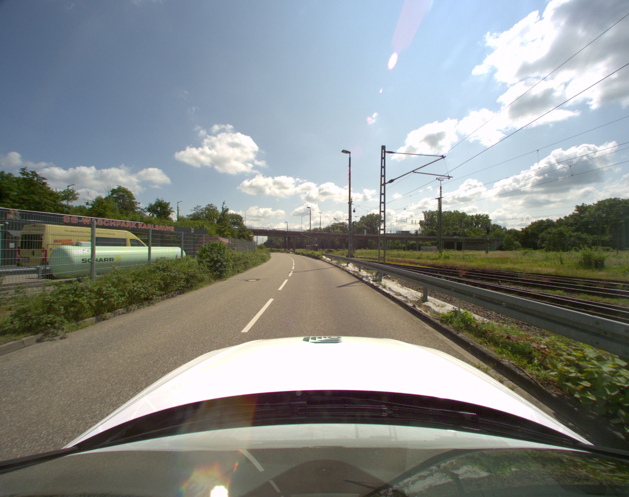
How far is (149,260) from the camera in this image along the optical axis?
11428 millimetres

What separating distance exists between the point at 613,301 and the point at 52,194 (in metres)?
57.7

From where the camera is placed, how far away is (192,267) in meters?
9.45

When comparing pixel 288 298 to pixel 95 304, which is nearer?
pixel 95 304

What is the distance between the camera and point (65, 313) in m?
4.62

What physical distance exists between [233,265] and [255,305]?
353 inches

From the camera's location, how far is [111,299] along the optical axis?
547cm

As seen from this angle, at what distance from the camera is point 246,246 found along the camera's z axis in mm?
25633

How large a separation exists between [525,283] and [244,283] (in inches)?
528

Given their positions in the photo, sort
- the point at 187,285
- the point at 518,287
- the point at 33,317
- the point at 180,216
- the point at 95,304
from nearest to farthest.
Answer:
the point at 33,317
the point at 95,304
the point at 187,285
the point at 518,287
the point at 180,216

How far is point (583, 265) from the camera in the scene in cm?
1701

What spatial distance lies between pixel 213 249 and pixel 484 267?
868 inches

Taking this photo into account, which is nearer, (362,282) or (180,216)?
(362,282)

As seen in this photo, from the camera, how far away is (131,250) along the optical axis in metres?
10.8

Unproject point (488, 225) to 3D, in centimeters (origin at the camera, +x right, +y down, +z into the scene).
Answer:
(3011, -384, 4184)

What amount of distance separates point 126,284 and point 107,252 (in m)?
5.36

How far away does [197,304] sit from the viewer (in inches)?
259

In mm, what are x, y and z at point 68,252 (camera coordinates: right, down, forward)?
(-9283, 207, 8722)

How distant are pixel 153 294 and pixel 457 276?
45.8 feet

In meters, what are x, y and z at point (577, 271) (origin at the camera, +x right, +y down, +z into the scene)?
(16.50, 1.56, 14.99)

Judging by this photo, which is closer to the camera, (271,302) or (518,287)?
(271,302)

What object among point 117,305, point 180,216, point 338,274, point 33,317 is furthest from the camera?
point 180,216

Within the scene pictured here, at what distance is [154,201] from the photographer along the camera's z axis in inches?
2678
